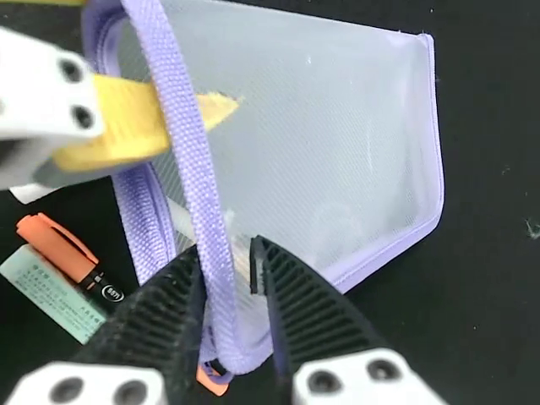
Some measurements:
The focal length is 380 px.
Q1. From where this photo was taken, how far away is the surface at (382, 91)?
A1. The camera is 251mm from the surface at (382, 91).

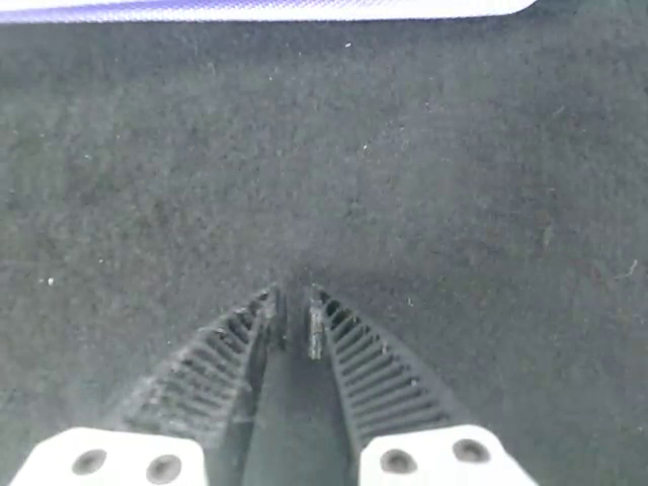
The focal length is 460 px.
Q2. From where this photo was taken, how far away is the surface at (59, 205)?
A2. The camera is 133mm from the surface at (59, 205).

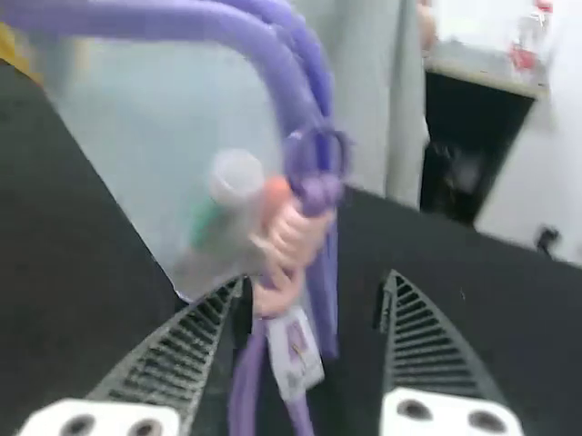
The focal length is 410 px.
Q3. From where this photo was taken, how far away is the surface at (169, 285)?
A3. The camera is 288mm from the surface at (169, 285).

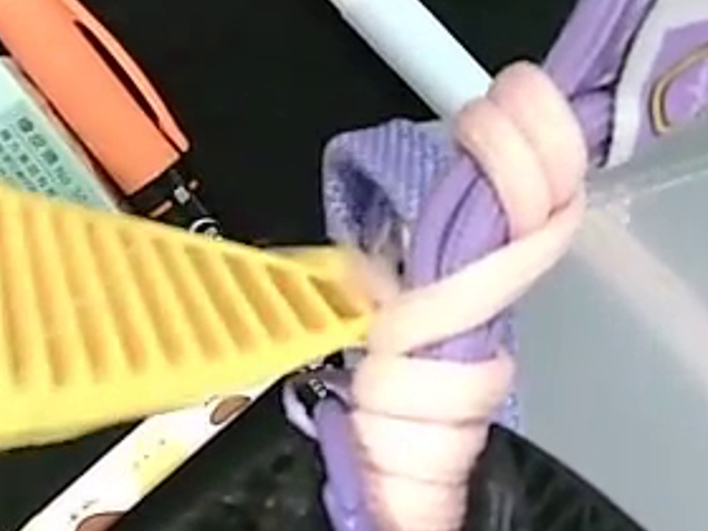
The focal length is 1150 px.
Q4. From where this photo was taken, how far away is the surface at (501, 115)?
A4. The camera is 114mm from the surface at (501, 115).

